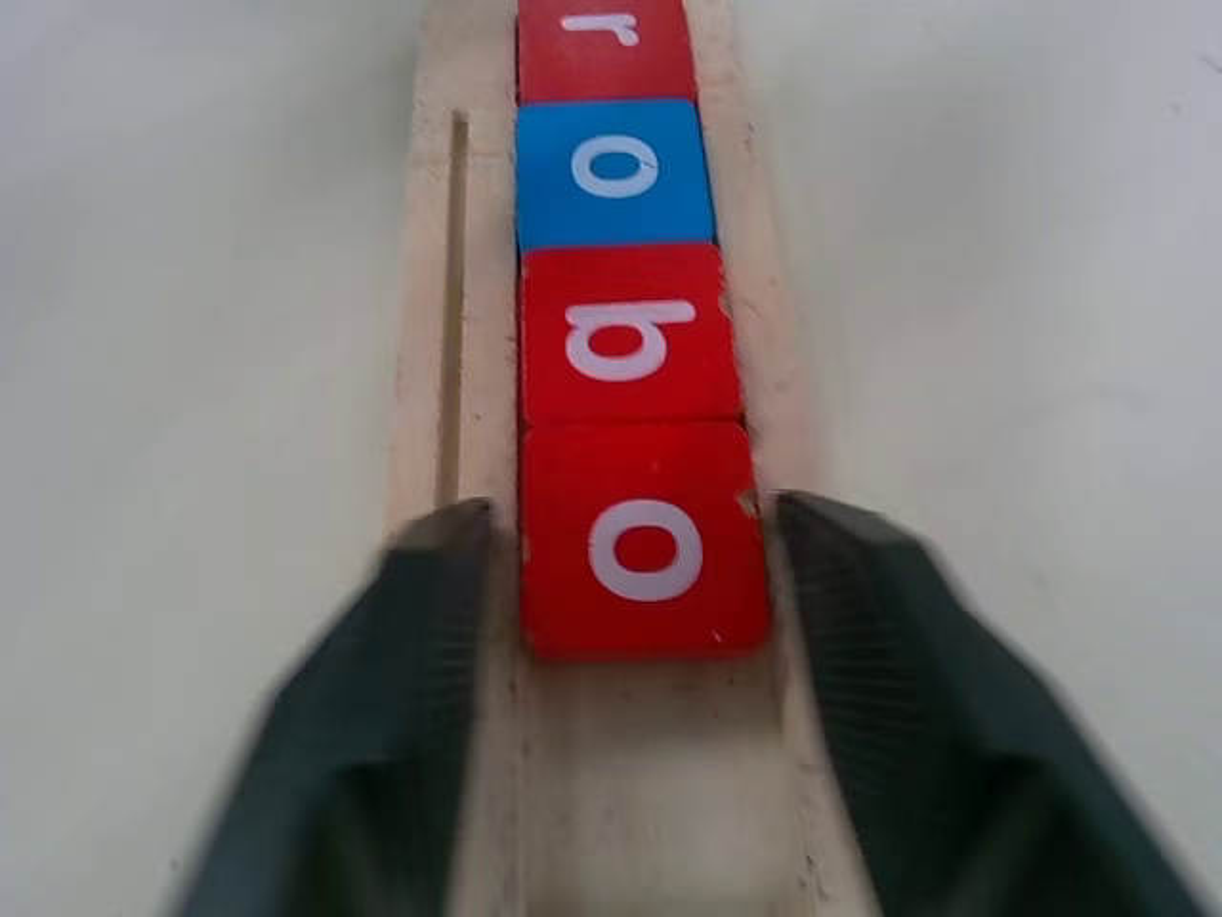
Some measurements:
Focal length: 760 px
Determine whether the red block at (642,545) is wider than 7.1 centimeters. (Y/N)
N

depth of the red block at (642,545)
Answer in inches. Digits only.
4.0

